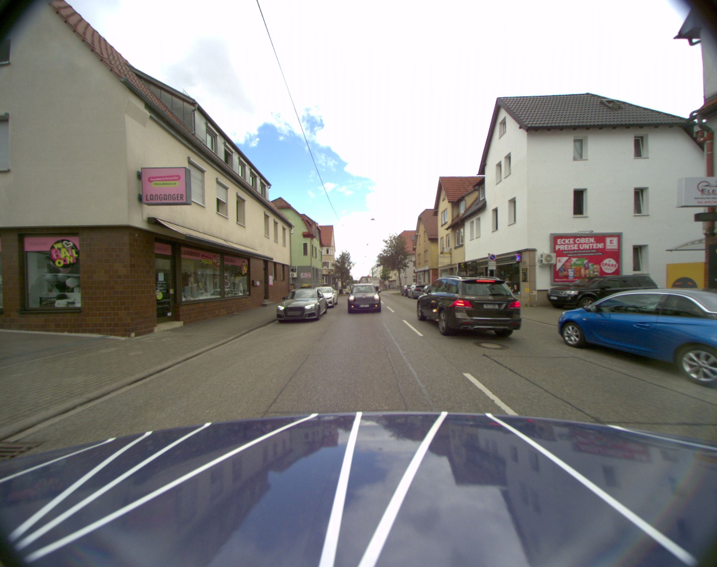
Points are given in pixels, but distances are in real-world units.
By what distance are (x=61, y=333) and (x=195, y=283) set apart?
439cm

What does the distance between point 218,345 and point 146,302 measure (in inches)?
107

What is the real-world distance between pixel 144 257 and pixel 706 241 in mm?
15869

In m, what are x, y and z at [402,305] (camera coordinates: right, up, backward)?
(3.01, -1.32, -17.73)

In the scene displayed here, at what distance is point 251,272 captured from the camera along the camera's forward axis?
14.7 meters

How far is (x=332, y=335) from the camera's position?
8244 mm

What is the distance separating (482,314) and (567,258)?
12.1 metres

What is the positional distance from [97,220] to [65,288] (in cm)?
252

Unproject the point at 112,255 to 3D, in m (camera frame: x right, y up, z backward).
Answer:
(-6.77, 0.85, -6.88)

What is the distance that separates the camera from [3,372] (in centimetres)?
468

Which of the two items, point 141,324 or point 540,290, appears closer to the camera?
point 141,324

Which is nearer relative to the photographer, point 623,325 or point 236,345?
point 623,325

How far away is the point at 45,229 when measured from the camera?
6699 millimetres

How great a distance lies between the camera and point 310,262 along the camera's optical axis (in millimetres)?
32690

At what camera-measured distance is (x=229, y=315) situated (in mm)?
12227

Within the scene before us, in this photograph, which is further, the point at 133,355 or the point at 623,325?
the point at 133,355

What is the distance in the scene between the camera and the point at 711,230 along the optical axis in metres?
6.69

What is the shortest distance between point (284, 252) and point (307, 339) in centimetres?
1426

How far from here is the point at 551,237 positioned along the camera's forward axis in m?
13.8

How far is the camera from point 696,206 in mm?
6152

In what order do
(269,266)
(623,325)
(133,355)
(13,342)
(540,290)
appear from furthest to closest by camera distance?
(269,266)
(540,290)
(13,342)
(133,355)
(623,325)

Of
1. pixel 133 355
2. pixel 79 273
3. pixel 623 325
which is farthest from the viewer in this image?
pixel 79 273

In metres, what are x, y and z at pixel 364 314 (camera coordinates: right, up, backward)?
(0.23, -1.44, -12.83)
